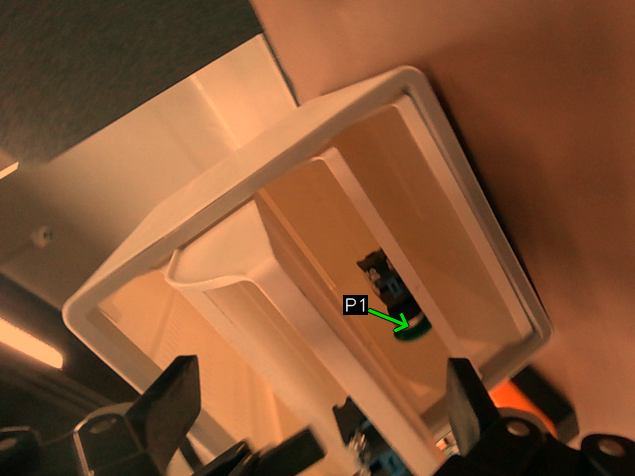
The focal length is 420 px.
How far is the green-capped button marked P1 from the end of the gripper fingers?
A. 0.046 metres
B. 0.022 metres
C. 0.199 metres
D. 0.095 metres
C. 0.199 metres

